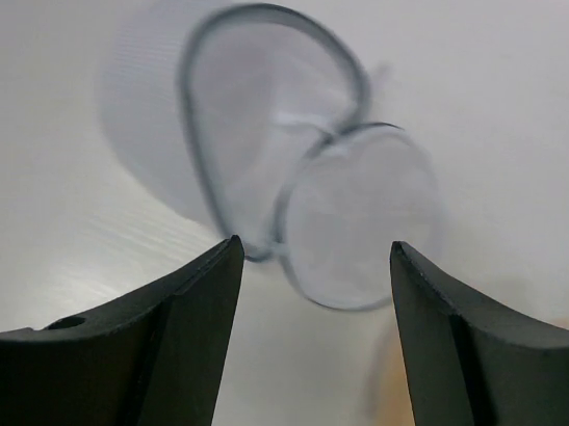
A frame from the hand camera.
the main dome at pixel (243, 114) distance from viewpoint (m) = 0.36
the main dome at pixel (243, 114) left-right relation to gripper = left
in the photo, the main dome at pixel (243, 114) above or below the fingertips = above
